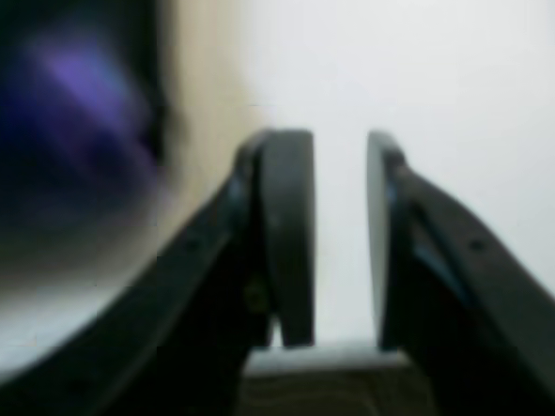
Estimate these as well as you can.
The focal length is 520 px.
Input: the point at (94,199) vs the point at (142,309), which is further away
A. the point at (94,199)
B. the point at (142,309)
Output: A.
Input: Estimate the distance between the camera and the point at (298,73).
A. 2.5 inches
B. 7.3 inches
C. 4.3 inches
D. 12.4 inches
Output: B.
Input: What's the z-distance of the point at (128,239) from the camera?
A. 4.0 inches
B. 7.1 inches
Output: B.
Input: Depth estimate for the point at (129,244), please.
A. 14.7 inches
B. 7.1 inches
Output: B.
Input: How long would a straight line from the point at (320,62) to the point at (94,199) be?
A. 2.5 inches
B. 5.1 inches
C. 3.6 inches
D. 7.4 inches
Output: C.
